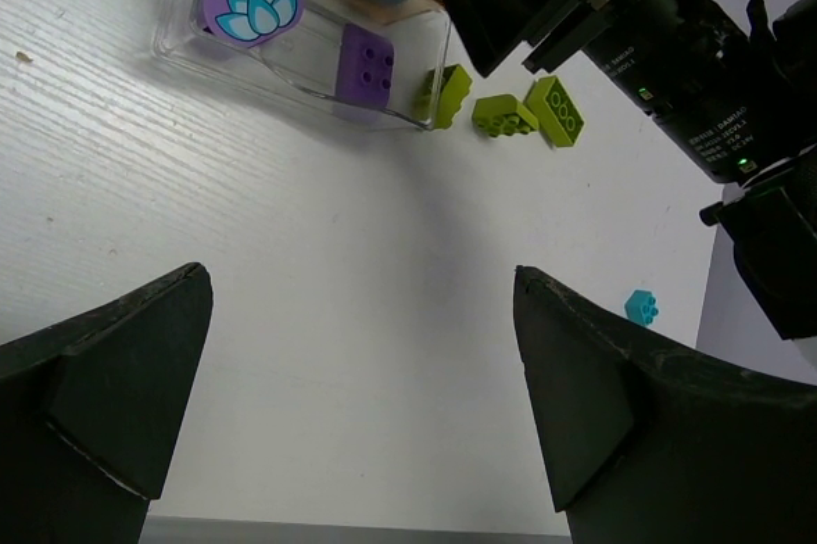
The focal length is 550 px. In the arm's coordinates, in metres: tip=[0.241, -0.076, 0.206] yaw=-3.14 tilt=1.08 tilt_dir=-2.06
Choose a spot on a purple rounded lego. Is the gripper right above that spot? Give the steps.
Purple rounded lego: pixel (253, 2)
Spot straight below the gripper: (136, 248)
Error right in the picture ≈ 0.048 m
Error up in the picture ≈ 0.136 m
Picture right, in the arm's axes = (cos(yaw), sin(yaw)) = (cos(-3.14), sin(-3.14)) = (-1.000, -0.002)
Picture up, in the arm's axes = (-sin(yaw), cos(yaw)) = (0.002, -1.000)
Move = error right × picture right + error up × picture up = 0.048 × (-1.000, -0.002) + 0.136 × (0.002, -1.000) = (-0.048, -0.136) m
Goal = tip + move = (0.241, -0.076) + (-0.048, -0.136) = (0.193, -0.212) m
Length of the move = √((-0.048)² + (-0.136)²) = 0.144 m
Lined up (within 0.02 m)? 0.144 ≥ 0.02, so no
